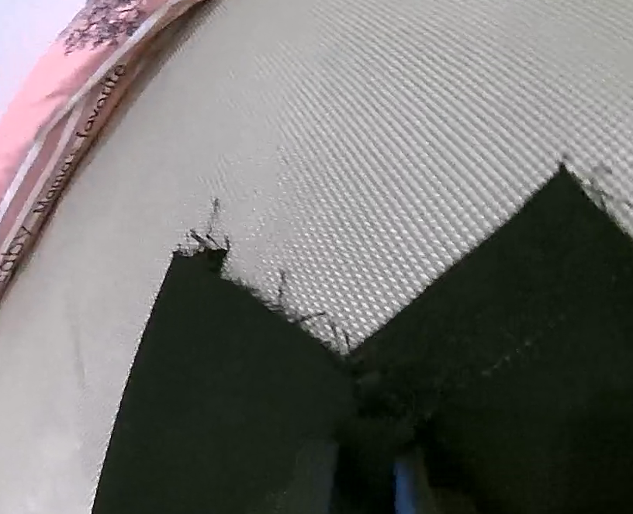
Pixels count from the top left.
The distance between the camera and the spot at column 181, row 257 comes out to 8.5 inches.
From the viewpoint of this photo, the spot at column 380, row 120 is 7.0 inches away.
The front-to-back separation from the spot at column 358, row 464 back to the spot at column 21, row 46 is 12.8 inches.
